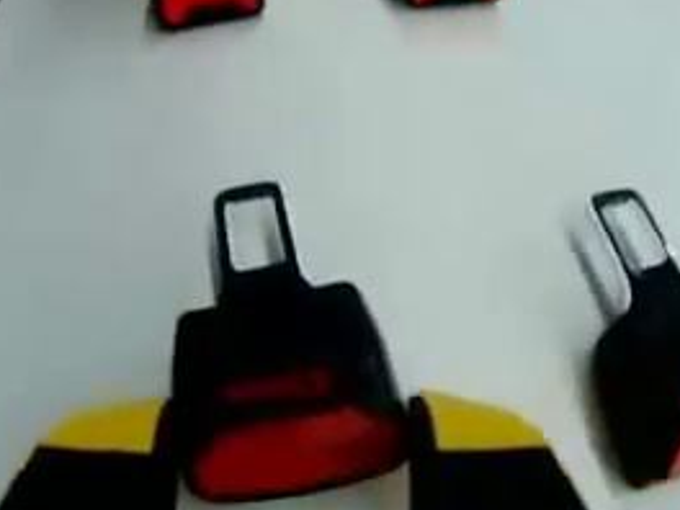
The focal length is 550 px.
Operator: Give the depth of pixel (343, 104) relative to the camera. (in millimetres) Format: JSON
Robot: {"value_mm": 195}
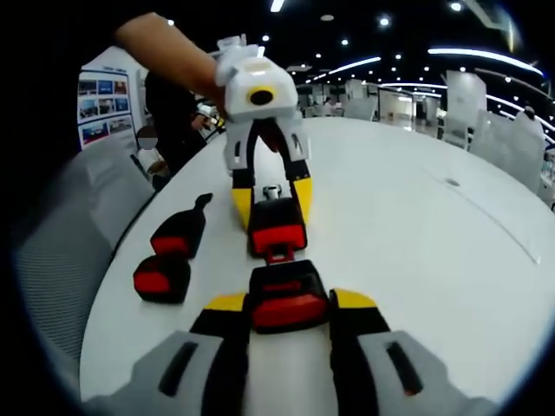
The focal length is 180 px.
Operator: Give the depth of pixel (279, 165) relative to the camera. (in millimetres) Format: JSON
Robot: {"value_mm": 394}
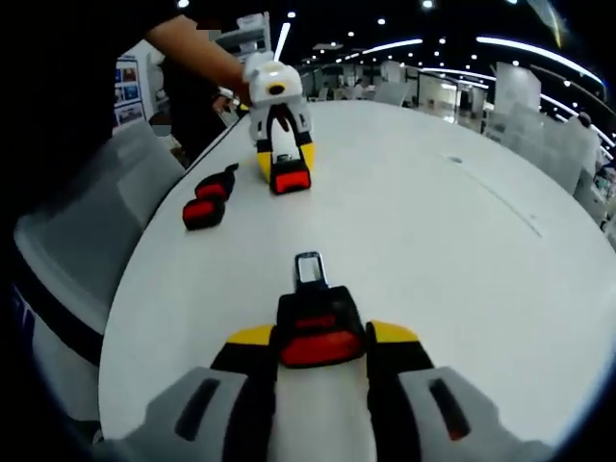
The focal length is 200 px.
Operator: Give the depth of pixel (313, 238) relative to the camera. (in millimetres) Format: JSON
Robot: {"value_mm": 197}
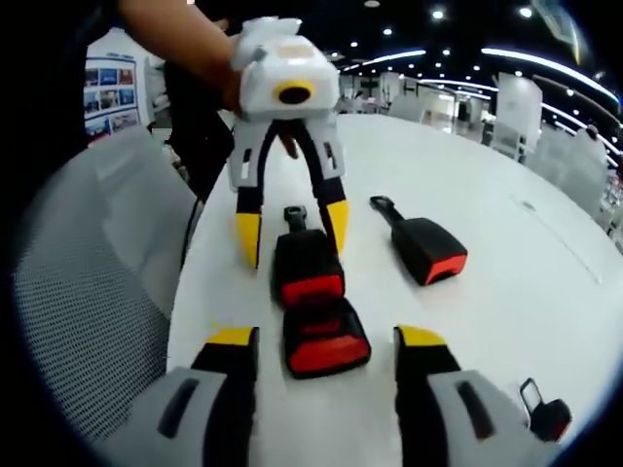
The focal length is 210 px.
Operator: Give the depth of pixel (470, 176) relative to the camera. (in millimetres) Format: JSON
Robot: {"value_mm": 362}
